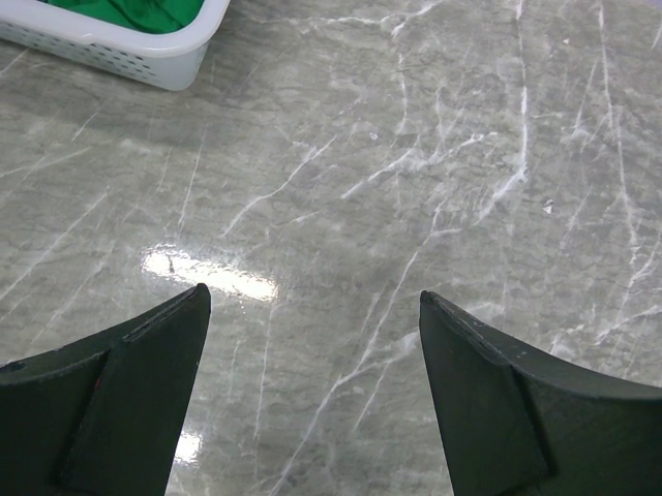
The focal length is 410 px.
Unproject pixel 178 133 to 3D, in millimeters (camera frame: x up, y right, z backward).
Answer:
(95, -123, -329)

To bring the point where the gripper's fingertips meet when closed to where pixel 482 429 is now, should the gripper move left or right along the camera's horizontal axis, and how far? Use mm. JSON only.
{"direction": "right", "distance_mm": 40}

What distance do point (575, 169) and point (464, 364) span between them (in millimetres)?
372

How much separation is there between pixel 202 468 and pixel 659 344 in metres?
0.41

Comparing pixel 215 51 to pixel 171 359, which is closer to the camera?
pixel 171 359

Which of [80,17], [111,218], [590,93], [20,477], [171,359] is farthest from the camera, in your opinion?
[590,93]

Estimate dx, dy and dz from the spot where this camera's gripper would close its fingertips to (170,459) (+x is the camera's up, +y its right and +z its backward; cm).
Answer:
(-4.3, -4.0, 3.3)

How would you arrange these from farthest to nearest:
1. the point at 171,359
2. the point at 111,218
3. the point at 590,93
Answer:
the point at 590,93
the point at 111,218
the point at 171,359

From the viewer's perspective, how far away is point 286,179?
33.7 cm

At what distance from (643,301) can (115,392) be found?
1.457ft

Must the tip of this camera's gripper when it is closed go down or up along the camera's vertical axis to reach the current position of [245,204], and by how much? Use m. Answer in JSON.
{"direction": "up", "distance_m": 0.055}

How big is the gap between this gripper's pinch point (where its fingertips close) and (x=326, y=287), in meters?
0.17

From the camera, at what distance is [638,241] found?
0.39 metres

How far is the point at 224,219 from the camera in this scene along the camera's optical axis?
0.32 meters

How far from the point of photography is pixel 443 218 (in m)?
0.35

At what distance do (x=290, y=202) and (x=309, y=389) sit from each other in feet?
0.49

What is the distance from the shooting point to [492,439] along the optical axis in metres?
0.08

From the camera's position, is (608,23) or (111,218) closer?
(111,218)

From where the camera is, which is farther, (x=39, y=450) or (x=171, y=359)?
(x=171, y=359)

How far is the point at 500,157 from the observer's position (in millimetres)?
378

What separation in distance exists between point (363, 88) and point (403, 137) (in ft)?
0.19

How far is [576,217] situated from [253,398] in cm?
33.1

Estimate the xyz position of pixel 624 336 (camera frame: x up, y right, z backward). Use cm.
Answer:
(-7.7, 26.6, -36.1)

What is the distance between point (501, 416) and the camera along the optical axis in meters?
0.08

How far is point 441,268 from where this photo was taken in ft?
1.13

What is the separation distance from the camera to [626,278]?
0.37 metres

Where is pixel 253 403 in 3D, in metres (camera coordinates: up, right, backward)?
(-0.112, -0.055, -0.296)
